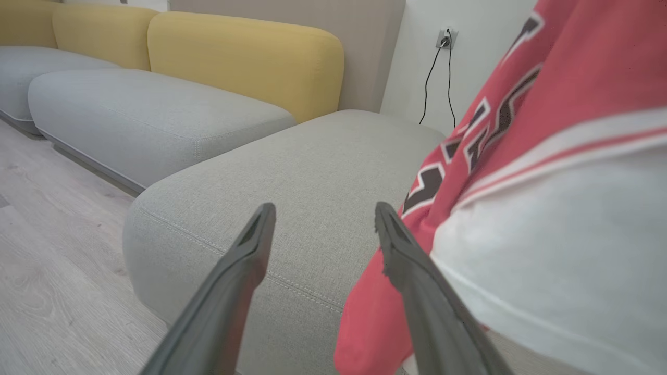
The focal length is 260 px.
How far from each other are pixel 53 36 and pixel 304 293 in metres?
2.850

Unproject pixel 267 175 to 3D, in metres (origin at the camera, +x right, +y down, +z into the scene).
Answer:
(-0.130, -0.007, 0.517)

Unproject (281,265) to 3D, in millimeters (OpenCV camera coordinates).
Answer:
(-70, 122, 354)

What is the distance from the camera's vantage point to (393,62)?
1391mm

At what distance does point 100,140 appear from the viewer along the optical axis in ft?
2.884

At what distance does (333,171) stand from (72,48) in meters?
2.434

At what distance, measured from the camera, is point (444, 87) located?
52.04 inches

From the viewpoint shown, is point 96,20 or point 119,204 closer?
point 119,204

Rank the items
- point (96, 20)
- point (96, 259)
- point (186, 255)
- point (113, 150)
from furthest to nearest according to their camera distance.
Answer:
point (96, 20) → point (113, 150) → point (96, 259) → point (186, 255)

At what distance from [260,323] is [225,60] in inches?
49.45

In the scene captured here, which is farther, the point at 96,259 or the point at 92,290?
the point at 96,259

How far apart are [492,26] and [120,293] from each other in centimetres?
170.9

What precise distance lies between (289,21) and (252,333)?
142.1 centimetres

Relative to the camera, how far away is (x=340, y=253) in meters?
0.376

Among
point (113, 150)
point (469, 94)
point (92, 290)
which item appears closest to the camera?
point (92, 290)

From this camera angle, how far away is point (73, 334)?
1.704 ft

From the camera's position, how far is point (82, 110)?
2.928 ft

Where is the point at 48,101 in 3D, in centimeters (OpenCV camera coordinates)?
(-118.0, -32.0, 99.6)

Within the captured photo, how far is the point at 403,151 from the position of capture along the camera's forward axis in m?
0.787

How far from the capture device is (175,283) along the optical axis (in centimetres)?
40.5

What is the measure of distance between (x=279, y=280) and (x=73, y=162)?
1350mm

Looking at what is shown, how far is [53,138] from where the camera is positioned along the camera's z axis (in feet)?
3.527

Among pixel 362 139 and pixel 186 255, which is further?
pixel 362 139
